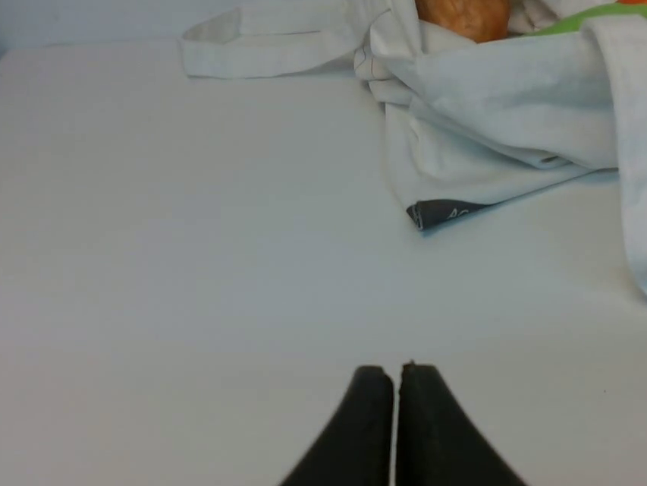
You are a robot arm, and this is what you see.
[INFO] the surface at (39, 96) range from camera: 20 inches
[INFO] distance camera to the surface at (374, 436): 4 inches
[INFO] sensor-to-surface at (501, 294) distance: 12 inches
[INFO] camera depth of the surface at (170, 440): 11 inches
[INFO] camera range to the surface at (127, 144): 18 inches
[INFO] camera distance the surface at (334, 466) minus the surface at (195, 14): -19 inches
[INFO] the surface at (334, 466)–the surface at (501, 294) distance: 10 inches
